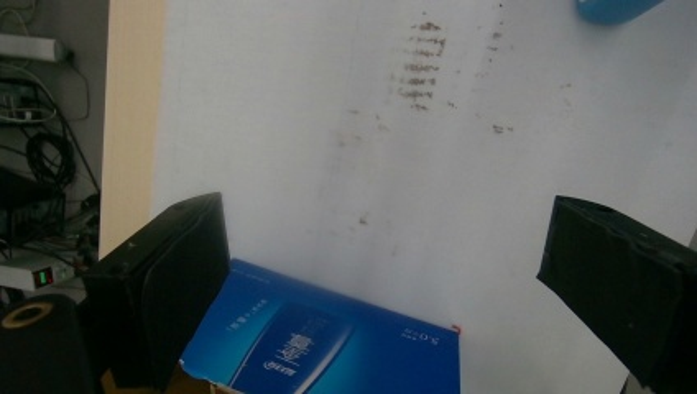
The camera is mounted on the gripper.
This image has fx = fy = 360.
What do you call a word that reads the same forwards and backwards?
It is called a palindrome.
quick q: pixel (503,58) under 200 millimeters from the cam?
no
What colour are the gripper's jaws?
Black
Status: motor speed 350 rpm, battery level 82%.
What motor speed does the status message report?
The motor speed is reported as 350 rpm.
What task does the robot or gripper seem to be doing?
It seems to be reaching down with open jaws to pick something up from the table.
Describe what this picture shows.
A pair of dark gripper jaws is held open over a white, scuffed surface with a printed packet between them, while cables and equipment sit off to the left.
